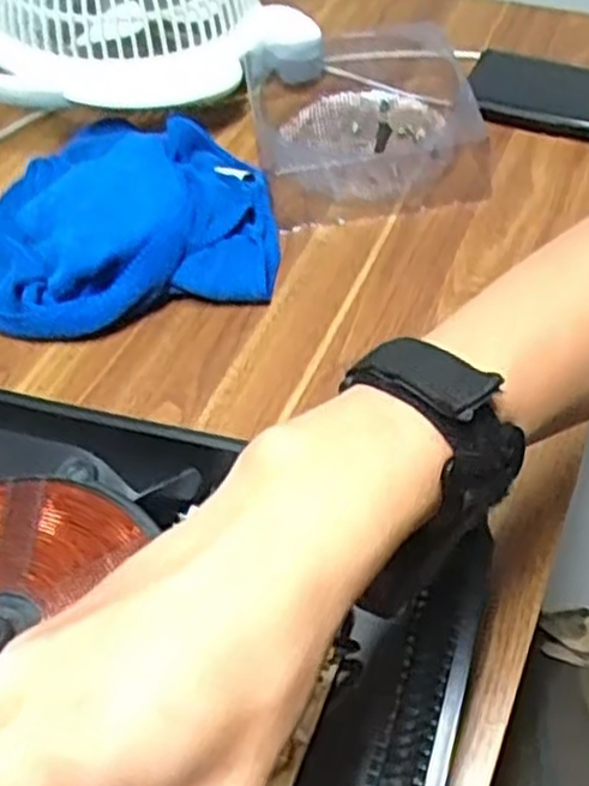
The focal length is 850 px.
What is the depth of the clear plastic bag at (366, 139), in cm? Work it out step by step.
Endpoints: (257, 144), (479, 107)
Real span ≈ 17.7 cm
Span in pixels = √((479 - 257)² + (144 - 107)²) = 225 px
Distance = focal length × real span / span in pixels = 850 × 17.7 / 225 = 66.9 cm
